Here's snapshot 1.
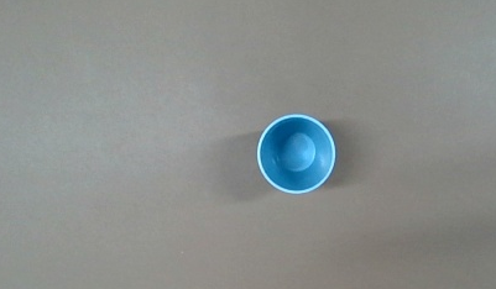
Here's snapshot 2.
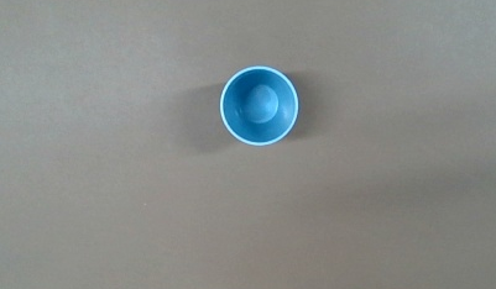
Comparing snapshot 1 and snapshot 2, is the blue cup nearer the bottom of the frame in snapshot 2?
no
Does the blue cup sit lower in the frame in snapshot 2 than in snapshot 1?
no
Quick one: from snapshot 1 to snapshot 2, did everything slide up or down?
up
